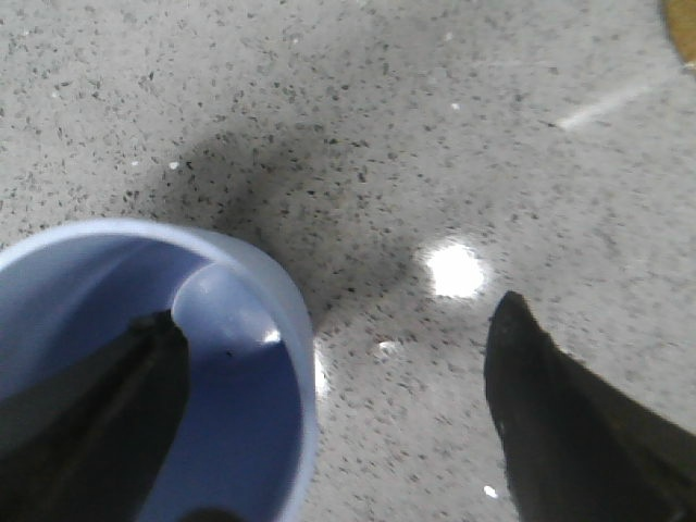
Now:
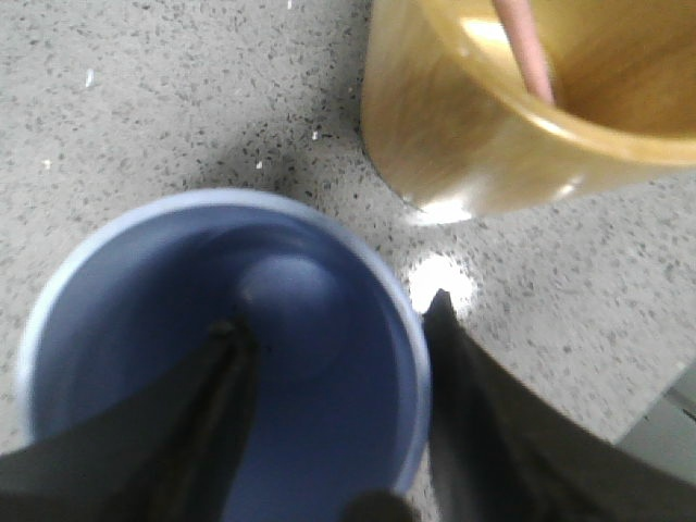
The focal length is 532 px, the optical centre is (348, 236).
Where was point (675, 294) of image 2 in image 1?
out of view
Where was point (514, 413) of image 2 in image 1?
on the gripper
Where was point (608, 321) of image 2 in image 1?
out of view
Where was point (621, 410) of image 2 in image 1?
out of view
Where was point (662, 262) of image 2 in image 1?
out of view
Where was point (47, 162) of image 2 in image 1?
out of view
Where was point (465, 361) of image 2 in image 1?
on the gripper
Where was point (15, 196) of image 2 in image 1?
out of view
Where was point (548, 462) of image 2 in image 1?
on the gripper
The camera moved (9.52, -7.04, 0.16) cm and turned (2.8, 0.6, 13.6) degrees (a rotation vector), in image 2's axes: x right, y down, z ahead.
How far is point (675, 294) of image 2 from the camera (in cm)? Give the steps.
Same point in image 1: out of view, so can't triangulate
Depth by eye ≈ 20.7 cm
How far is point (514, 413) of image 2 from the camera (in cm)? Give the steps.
Same point in image 1: it moves with the camera, so can't triangulate
Depth by eye ≈ 8.0 cm
